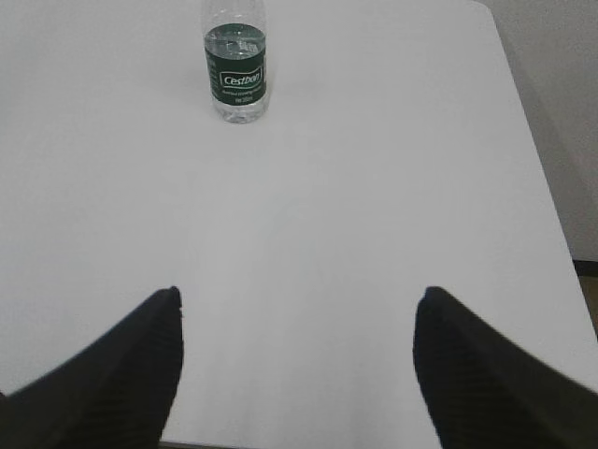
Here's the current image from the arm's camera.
What is the separation between the fingertips and the bottle at pixel (234, 23)? Give it in centimetres. Answer: 34.3 centimetres
